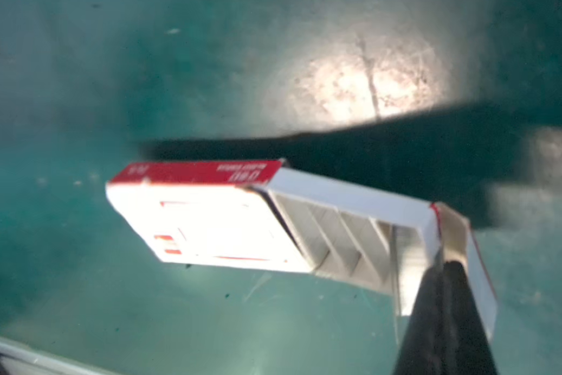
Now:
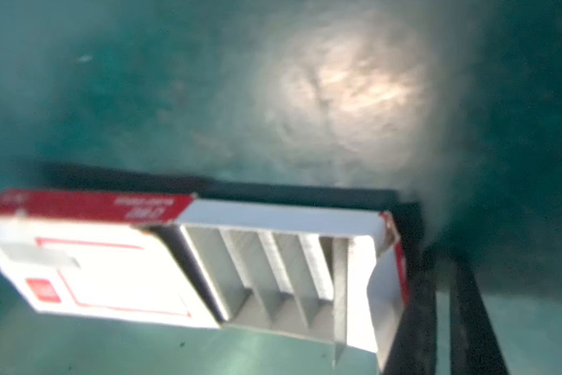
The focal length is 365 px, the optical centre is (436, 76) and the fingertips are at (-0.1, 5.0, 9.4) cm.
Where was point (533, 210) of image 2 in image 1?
[533, 145]
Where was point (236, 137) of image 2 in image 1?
[294, 94]
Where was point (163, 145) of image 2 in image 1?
[232, 103]
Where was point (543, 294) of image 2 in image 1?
[544, 222]
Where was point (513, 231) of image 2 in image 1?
[519, 165]
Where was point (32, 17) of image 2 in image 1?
out of view
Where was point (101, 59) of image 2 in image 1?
[187, 31]
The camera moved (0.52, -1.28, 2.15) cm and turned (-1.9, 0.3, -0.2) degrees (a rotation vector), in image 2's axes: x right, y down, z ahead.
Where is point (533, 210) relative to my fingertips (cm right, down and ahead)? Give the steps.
In image 1: (533, 145)
Lens distortion: small
Without the rotation = (533, 145) rotated by (1.9, -0.3, 0.2) degrees = (530, 133)
Disparity in y = 133 - 210 = -77 px
Pixels from centre = 133 - 76 = 57 px
Depth = (focal length · move down - pixels from centre · move ahead) / disparity = (365 · (-1.28) - 57 · 2.15) / (-77) = (-467.2 - 122.55) / (-77) = -589.75 / (-77) = 7.7 cm
Right of the camera ≈ 2.0 cm
Down from the camera ≈ 2.6 cm
From the fingertips = (right, down, depth) - fingertips = (2.0, 2.6, 7.7) - (-0.1, 5.0, 9.4) = (2.1, -2.4, -1.7) cm
Between the fingers? no
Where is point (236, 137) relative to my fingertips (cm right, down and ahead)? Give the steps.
In image 1: (294, 94)
Lens distortion: small
Without the rotation = (294, 94) rotated by (1.9, -0.3, 0.2) degrees = (292, 81)
Disparity in x = 292 - 236 = 56 px
Pixels from centre = 292 - 436 = -144 px
Depth = (focal length · move right - pixels from centre · move ahead) / disparity = (365 · 0.52 - (-144) · 2.15) / 56 = (189.8 - (-309.6)) / 56 = 499.4 / 56 = 8.9 cm
Right of the camera = (x - centre x) · depth / focal length = (236 - 436) · 8.9 / 365 = -4.9 cm
Down from the camera = (y - centre y) · depth / focal length = (137 - 76) · 8.9 / 365 = 1.5 cm
From the fingertips = (right, down, depth) - fingertips = (-4.9, 1.5, 8.9) - (-0.1, 5.0, 9.4) = (-4.8, -3.5, -0.5) cm
Between the fingers? no
